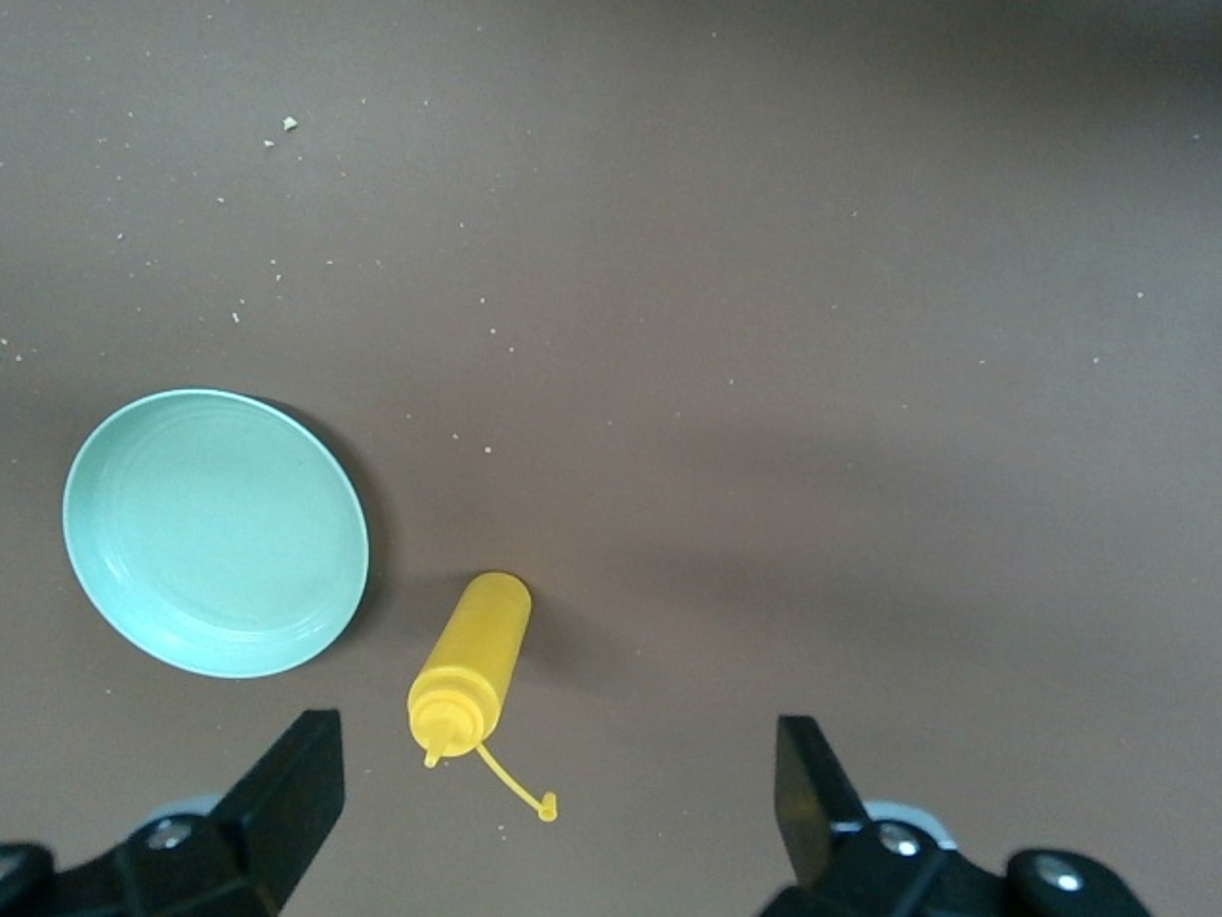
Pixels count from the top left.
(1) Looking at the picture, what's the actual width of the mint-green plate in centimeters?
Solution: 19.7 centimetres
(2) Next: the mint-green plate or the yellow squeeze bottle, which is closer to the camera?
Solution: the yellow squeeze bottle
